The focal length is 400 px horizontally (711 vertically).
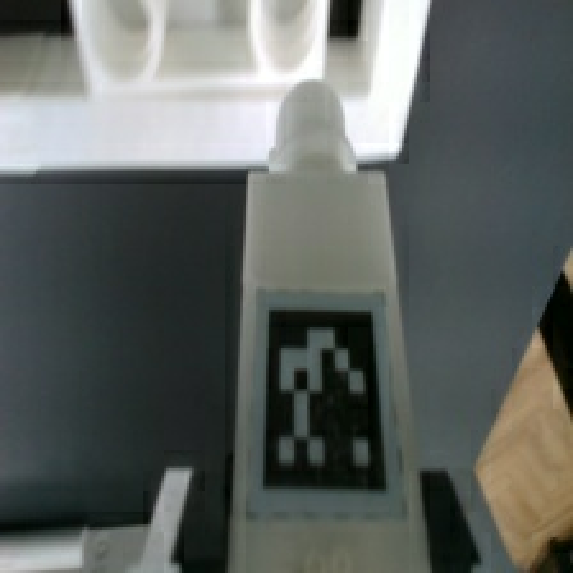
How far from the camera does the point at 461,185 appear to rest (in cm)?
25.2

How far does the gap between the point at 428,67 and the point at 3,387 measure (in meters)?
0.30

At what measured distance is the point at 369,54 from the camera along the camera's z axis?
18.7 centimetres

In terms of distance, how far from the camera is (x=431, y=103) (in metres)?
0.23

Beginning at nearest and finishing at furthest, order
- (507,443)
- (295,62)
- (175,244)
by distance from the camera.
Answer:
1. (295,62)
2. (175,244)
3. (507,443)

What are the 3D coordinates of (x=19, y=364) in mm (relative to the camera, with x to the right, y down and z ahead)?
(-184, 32, 275)

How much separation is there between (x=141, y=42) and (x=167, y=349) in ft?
0.45

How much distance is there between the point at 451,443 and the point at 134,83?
0.33 meters

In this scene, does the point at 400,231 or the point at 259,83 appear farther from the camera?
the point at 400,231

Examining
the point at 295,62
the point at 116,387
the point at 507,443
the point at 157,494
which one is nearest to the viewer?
the point at 295,62

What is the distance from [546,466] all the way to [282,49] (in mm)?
2410

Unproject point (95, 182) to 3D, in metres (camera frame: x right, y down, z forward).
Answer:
(-0.108, -0.031, 0.224)

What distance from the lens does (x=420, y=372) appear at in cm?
32.9

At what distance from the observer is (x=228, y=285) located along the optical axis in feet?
0.87

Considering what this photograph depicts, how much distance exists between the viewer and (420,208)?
256 mm

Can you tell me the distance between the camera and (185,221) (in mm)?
240

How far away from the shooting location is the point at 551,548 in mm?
2557

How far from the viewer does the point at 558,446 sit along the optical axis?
2.03 meters

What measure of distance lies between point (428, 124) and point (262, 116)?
103mm

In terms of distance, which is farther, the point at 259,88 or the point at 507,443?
the point at 507,443

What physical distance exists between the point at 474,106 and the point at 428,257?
0.216 ft

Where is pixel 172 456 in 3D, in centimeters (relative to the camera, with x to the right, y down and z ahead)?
(-9.9, 8.3, 34.1)

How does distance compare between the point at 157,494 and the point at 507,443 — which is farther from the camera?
the point at 507,443
